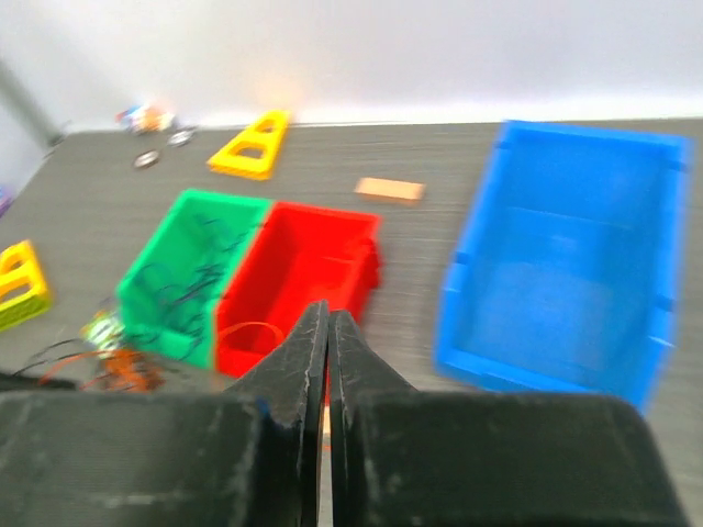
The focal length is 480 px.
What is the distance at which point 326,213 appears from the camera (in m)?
0.481

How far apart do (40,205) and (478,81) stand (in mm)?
674

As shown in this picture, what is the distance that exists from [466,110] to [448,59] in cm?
7.5

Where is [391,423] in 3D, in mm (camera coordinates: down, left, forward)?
(11, -3, 34)

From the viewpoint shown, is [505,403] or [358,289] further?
[358,289]

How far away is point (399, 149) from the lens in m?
0.632

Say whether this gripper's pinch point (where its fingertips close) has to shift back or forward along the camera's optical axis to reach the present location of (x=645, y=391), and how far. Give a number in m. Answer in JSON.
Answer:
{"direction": "forward", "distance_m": 0.180}

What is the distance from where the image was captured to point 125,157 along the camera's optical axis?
0.752m

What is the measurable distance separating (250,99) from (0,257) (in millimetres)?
432

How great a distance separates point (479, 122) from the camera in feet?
2.076

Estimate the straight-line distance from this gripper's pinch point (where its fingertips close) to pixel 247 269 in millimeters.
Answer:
329

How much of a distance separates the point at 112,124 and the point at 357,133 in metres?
0.452

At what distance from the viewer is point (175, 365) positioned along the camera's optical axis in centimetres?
50.4

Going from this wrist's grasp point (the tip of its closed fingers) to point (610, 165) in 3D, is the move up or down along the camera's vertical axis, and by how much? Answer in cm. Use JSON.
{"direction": "up", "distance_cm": 10.8}

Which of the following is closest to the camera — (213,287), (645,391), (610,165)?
(645,391)

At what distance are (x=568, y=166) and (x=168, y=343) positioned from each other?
0.430 metres

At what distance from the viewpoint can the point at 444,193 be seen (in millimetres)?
572

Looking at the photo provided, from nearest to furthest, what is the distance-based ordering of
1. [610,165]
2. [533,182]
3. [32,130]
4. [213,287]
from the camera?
1. [610,165]
2. [533,182]
3. [213,287]
4. [32,130]

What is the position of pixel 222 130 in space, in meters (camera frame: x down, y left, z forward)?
(-0.210, 0.204, 0.742)

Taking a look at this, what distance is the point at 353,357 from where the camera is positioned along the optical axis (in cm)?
10.0

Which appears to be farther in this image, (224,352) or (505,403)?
(224,352)

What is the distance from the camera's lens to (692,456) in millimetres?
367

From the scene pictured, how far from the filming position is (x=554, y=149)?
1.490 feet

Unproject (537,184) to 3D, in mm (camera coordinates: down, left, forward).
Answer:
(-81, -191, 493)

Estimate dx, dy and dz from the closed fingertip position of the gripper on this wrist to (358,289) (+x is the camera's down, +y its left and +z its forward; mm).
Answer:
(7, -14, 302)

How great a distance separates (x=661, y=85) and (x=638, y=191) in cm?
21.1
